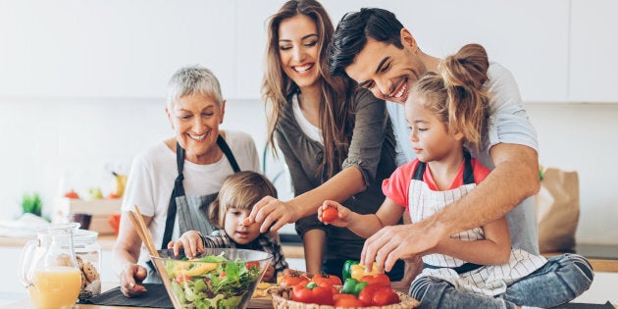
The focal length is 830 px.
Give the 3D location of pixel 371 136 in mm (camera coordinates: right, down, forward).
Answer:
(179, -51, 2383)

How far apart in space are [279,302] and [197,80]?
93 centimetres

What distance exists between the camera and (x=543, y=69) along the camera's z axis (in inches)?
134

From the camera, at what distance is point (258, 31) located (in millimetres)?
3584

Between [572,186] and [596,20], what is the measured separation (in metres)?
0.70

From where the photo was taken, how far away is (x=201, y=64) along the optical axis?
3.65 m

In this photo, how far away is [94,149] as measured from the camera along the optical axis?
420cm

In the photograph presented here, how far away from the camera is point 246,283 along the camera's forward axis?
5.71 ft

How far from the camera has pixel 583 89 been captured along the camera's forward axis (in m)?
3.40

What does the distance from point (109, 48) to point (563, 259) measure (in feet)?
8.15

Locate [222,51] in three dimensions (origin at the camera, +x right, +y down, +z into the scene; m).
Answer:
(-0.38, -0.45, 3.62)

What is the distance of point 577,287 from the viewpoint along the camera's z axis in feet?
5.91

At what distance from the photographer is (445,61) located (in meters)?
2.03

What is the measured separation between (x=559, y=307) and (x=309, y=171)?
905 millimetres

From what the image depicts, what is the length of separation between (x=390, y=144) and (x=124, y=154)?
203cm

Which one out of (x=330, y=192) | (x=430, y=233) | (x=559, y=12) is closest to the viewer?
(x=430, y=233)

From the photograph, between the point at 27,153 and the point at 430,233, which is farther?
the point at 27,153

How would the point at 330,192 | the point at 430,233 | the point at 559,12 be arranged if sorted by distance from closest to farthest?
the point at 430,233
the point at 330,192
the point at 559,12

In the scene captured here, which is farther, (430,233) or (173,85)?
(173,85)

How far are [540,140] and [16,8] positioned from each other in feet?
8.15

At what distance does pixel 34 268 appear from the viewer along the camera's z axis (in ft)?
6.10

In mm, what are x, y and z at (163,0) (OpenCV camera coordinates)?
(-644, -681, 3662)

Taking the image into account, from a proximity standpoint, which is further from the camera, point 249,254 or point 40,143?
point 40,143
